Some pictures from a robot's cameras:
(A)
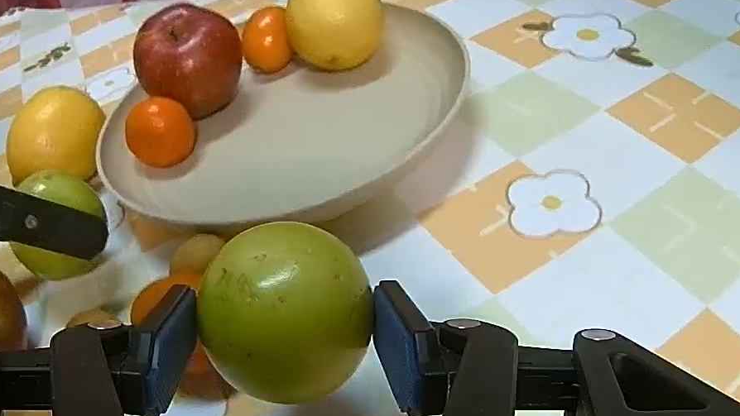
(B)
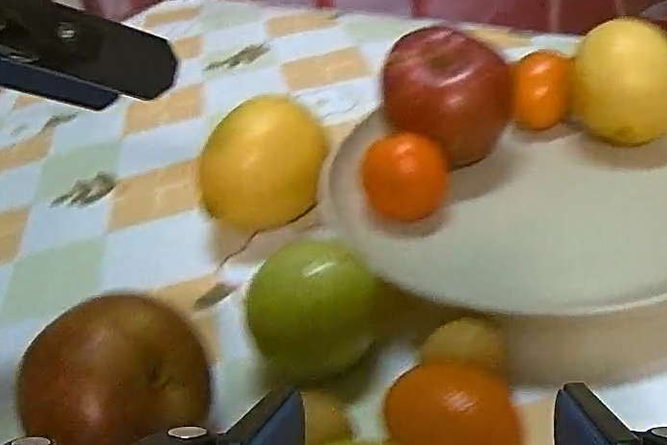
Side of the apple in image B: right.
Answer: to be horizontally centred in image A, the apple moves right.
